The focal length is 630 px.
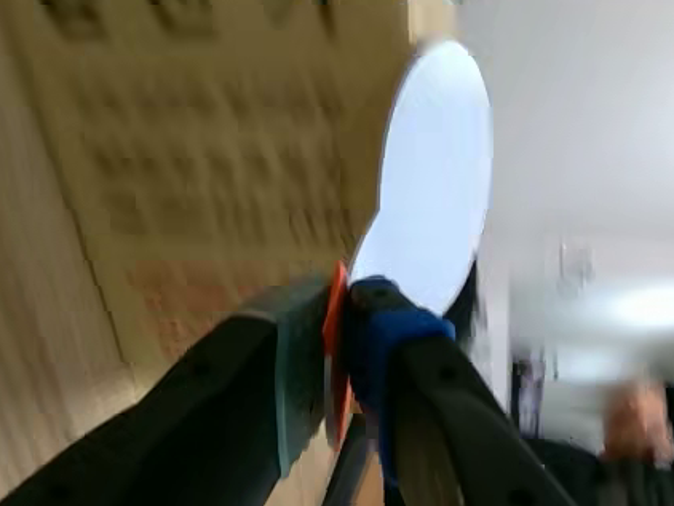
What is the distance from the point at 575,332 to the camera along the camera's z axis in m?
2.628

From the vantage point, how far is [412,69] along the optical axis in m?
0.142

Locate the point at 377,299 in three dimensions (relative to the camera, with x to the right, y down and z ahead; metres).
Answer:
(0.007, 0.008, 0.110)

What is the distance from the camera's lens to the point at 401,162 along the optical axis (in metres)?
0.155

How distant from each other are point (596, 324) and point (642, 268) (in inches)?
14.91

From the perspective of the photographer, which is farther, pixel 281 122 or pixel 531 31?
pixel 531 31

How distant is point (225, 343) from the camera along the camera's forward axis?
93 millimetres

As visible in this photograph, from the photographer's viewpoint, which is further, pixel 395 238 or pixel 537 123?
pixel 537 123

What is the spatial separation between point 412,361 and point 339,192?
8.1 cm

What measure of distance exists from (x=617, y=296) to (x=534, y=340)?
1.651 feet

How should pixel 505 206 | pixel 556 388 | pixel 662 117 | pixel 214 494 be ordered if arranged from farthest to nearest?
pixel 556 388
pixel 505 206
pixel 662 117
pixel 214 494

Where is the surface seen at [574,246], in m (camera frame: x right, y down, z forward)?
(0.924, -0.026, 2.362)

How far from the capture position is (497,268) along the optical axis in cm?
245.1

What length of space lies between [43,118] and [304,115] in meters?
0.074

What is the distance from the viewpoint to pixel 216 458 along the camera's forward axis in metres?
0.081

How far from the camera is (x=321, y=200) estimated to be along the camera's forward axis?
0.165 metres

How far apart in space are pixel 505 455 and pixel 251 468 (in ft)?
0.131

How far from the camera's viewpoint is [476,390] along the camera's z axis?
0.083 m

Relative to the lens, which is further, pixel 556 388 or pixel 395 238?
pixel 556 388

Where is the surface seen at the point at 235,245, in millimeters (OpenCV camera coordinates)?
(-28, -2, 179)

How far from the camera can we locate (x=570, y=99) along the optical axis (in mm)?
1595

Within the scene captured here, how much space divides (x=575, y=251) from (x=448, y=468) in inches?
97.11

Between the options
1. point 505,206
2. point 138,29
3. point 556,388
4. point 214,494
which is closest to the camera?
point 214,494
